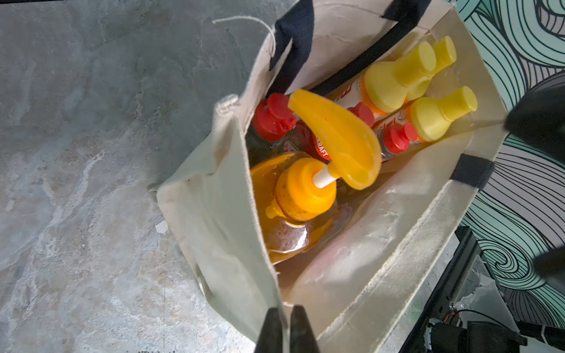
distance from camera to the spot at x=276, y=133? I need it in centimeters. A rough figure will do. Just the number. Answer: 20
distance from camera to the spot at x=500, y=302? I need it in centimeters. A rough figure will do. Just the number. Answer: 60
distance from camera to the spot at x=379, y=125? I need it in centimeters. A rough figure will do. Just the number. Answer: 27
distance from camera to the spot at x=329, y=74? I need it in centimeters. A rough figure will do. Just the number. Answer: 28
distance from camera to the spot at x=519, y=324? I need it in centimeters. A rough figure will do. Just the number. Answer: 63
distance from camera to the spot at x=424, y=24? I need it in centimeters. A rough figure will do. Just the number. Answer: 25
